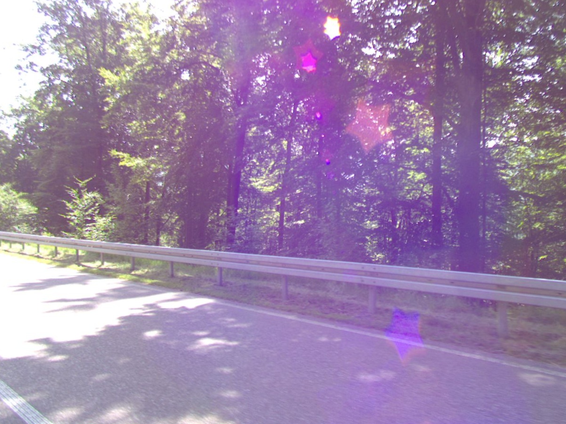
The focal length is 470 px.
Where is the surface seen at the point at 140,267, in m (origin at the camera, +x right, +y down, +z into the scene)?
(-4.21, 1.62, 14.61)

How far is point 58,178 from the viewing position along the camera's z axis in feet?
168

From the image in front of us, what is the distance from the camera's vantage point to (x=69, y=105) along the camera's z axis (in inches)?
2087

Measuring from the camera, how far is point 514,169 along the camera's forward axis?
22335 mm

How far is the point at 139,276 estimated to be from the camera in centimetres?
1188

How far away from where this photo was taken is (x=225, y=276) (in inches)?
474

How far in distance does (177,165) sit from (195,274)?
19389 mm

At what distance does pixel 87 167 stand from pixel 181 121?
26.0 meters

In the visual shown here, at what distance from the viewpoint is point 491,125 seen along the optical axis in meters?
10.7

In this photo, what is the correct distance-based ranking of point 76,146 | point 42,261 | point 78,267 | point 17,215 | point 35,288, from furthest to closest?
1. point 17,215
2. point 76,146
3. point 42,261
4. point 78,267
5. point 35,288

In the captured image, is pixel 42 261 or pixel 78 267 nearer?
pixel 78 267

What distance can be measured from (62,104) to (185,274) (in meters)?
48.5

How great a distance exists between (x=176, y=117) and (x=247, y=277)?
2006 centimetres

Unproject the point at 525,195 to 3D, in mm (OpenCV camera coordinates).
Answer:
(7871, -498, 14616)

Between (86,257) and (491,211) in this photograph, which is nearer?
(86,257)

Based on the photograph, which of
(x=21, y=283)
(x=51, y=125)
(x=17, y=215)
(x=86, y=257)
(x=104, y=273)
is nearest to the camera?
(x=21, y=283)

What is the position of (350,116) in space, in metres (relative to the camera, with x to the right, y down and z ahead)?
(2.81, -3.92, 19.57)

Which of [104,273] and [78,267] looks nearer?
[104,273]

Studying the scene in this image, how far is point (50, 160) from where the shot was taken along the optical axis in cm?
5240

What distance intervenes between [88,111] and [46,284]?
48.1 meters

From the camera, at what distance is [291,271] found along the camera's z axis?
8.12 metres

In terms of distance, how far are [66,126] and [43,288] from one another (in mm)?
48403

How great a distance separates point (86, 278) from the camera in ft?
39.8
